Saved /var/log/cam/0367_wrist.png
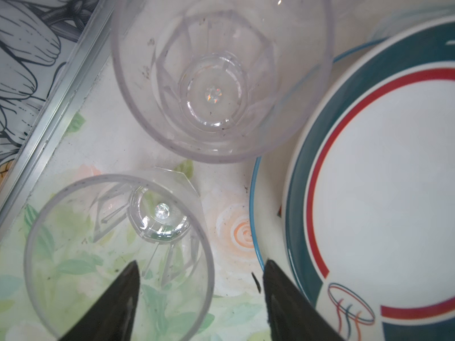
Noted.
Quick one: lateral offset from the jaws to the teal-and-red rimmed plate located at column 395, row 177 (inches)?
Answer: 5.6 in right
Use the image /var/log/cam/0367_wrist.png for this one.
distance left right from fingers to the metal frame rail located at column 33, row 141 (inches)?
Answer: 7.4 in left
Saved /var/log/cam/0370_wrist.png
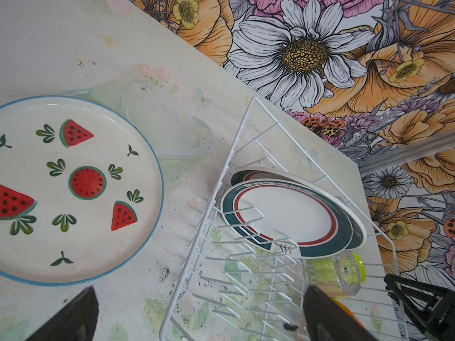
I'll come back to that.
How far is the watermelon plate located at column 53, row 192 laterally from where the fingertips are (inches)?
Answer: 6.4 in left
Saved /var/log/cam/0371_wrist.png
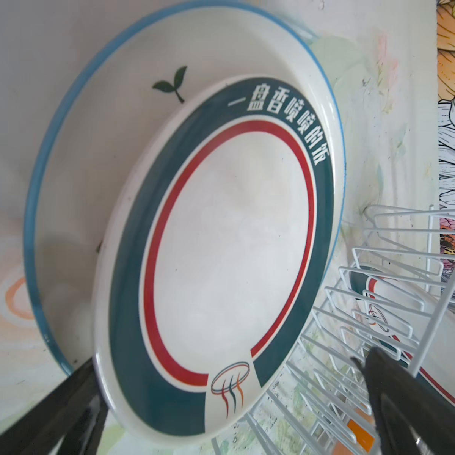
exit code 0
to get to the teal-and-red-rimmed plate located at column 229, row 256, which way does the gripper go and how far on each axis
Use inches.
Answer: 0.2 in left, 0.1 in up, 2.5 in forward
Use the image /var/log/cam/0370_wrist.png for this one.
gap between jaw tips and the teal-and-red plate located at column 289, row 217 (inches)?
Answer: 10.0 in
